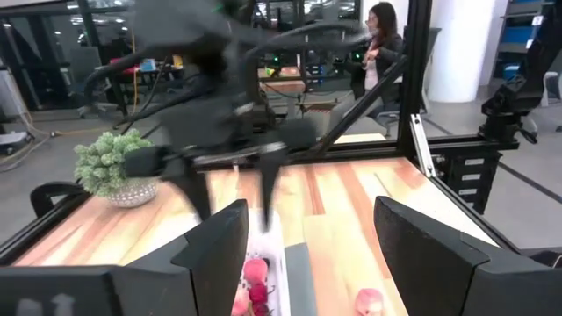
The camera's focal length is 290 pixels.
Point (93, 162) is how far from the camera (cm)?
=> roughly 49.6 centimeters
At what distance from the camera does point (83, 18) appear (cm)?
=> roughly 436.2 centimeters
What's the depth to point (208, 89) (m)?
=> roughly 0.257 meters
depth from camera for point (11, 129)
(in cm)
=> roughly 410.7 centimeters
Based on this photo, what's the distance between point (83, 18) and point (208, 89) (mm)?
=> roughly 5534 millimeters
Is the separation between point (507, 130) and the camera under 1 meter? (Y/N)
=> Y
